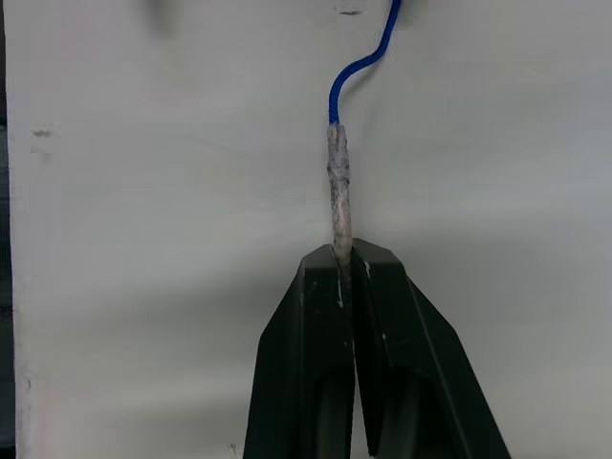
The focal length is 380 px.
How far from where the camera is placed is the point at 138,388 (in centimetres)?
9.6

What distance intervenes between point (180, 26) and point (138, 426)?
109 millimetres

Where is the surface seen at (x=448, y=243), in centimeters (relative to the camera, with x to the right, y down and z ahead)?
(3.9, 0.5, 10.1)

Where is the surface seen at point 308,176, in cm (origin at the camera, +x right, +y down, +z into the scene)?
(0.1, -1.4, 10.1)

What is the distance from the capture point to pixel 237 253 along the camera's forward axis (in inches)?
3.90

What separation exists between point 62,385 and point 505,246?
124 millimetres

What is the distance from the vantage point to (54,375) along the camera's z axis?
0.314 feet

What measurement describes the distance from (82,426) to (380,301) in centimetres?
8.5

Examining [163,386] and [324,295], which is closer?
[324,295]

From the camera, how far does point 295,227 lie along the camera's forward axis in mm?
100

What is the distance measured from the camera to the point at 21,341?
96 mm

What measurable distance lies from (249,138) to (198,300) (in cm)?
4.6

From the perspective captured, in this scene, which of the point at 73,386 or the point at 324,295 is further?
the point at 73,386

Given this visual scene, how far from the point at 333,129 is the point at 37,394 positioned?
10.2cm

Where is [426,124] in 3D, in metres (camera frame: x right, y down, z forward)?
(0.034, -0.029, 0.104)

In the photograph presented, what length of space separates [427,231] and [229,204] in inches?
2.13

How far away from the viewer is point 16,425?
0.307 ft

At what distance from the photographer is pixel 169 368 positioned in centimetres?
9.6

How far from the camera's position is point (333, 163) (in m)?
0.096

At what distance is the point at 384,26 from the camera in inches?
4.17

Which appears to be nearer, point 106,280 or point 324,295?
point 324,295
